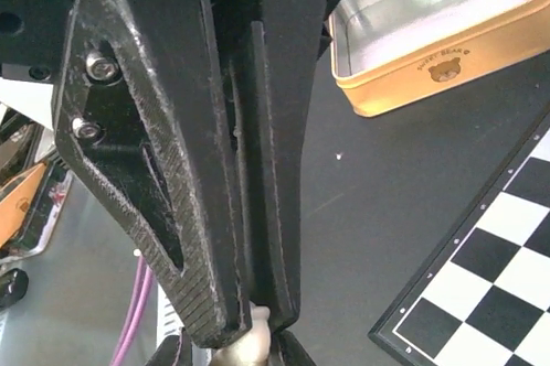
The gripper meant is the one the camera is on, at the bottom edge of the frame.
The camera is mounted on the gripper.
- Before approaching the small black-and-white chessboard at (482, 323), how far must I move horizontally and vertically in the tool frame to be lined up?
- right: 163 mm / down: 115 mm
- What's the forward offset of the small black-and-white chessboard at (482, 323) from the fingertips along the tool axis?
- about 143 mm
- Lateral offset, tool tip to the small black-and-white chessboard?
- right: 163 mm
